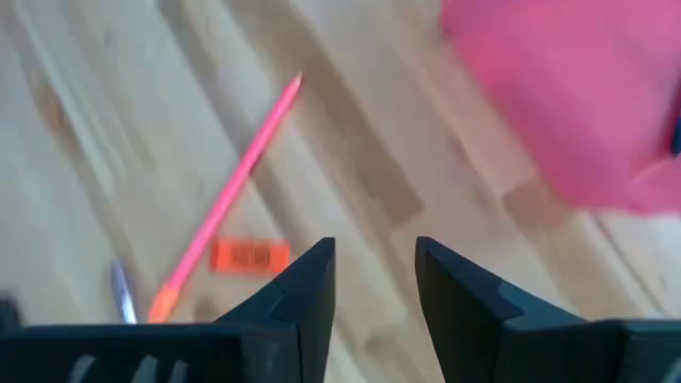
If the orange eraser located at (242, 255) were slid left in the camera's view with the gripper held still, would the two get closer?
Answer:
No
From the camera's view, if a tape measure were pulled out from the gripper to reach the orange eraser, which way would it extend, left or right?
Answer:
Left
